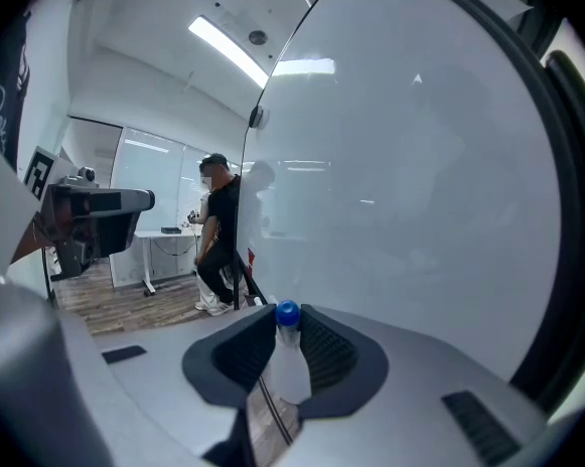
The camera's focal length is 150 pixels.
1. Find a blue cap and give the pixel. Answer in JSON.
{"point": [287, 314]}
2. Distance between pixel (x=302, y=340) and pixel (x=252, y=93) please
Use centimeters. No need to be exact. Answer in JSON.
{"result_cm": 344}
